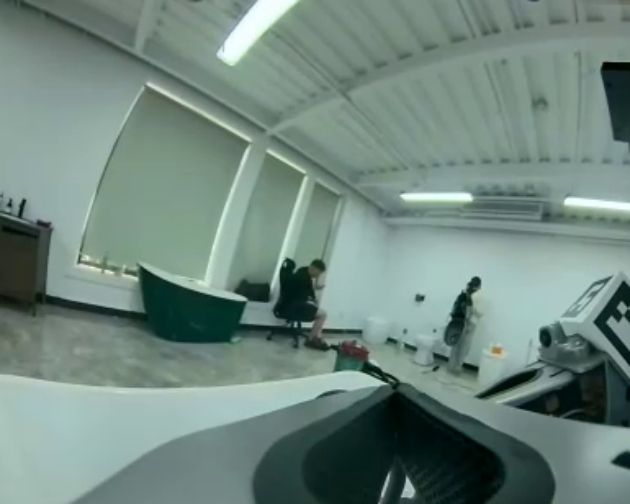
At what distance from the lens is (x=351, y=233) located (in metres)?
4.931

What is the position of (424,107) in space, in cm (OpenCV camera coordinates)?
(110.4, -161.4, 230.1)

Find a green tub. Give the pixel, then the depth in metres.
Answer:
[192,301], 2.676 metres

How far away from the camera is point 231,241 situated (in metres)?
3.715

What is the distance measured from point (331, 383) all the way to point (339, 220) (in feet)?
12.332

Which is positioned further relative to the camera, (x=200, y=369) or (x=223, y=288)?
(x=223, y=288)

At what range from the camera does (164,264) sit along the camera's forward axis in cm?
328.9

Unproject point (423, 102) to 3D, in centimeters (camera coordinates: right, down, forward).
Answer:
(106.1, -163.5, 224.7)

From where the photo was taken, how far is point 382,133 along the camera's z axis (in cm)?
302.2

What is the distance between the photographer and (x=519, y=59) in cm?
125.4

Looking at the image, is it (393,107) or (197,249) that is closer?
(393,107)

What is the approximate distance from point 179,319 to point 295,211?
2416 millimetres

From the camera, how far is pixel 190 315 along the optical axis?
2708 millimetres

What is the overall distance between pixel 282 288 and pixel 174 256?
1.547 m

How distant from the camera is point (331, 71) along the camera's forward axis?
233.9cm

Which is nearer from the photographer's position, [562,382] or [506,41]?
[562,382]

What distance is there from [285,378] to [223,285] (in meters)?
1.817

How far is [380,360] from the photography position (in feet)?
11.834
